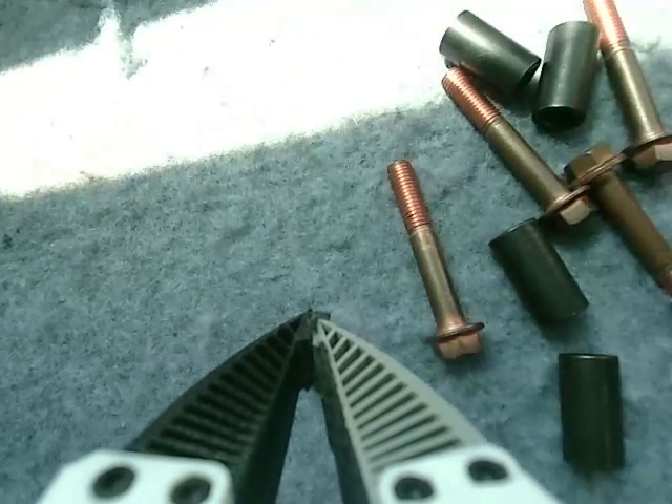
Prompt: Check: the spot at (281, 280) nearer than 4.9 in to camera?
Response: No

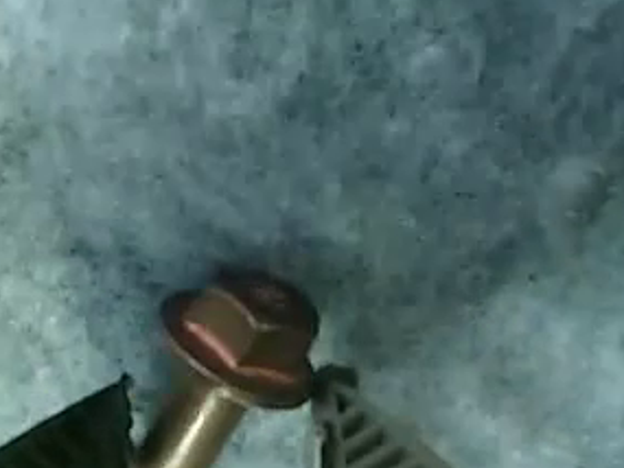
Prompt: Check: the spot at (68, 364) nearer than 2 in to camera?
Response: No

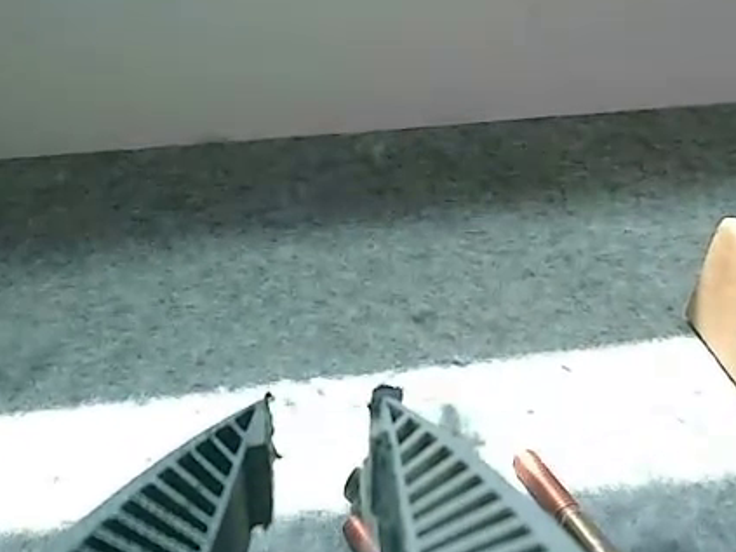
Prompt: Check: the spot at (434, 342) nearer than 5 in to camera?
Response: No

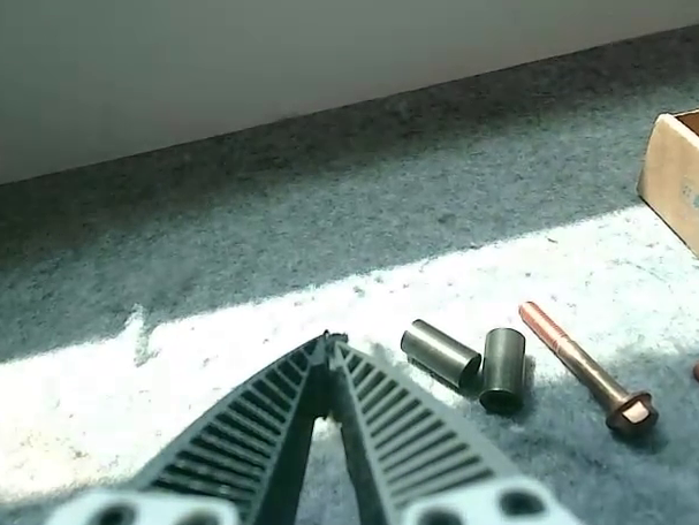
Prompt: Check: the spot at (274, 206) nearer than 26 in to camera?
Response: Yes

